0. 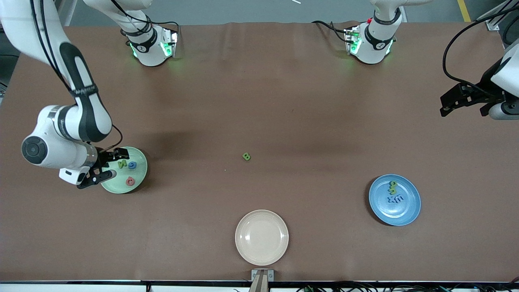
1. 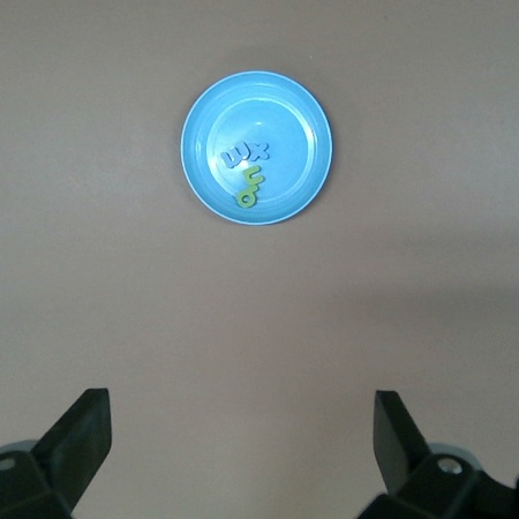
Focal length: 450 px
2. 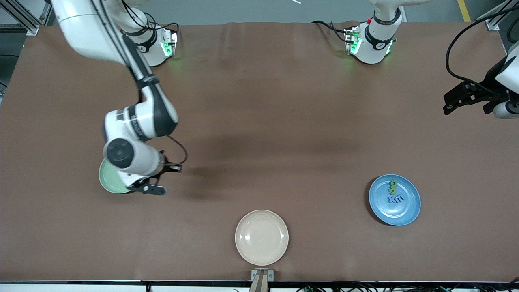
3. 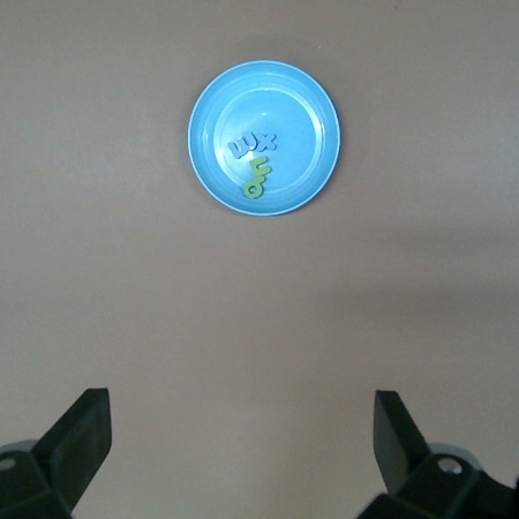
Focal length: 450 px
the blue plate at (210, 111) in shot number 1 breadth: 20.0 cm.
